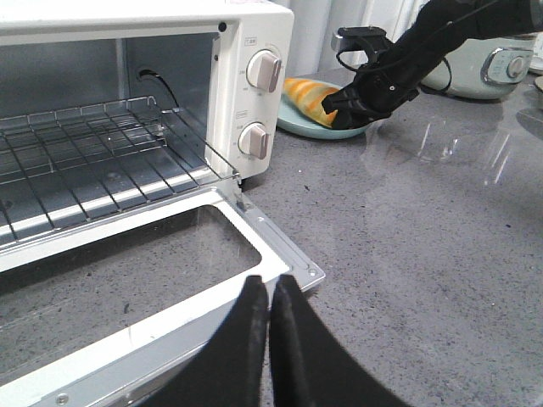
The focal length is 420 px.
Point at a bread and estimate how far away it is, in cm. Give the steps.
Position in the image: (306, 93)
Edge pixels: (304, 115), (315, 82)
Size in the image = √((315 − 304)² + (115 − 82)²) = 35 px
Physical size ≈ 5.9 cm
Depth = focal length × physical size / size in the image = 420 × 5.9 / 35 = 70.8 cm
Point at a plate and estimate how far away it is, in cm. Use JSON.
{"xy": [291, 120], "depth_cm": 61.5}
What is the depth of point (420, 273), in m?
0.413
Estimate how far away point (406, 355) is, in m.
0.335
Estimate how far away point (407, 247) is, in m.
0.443
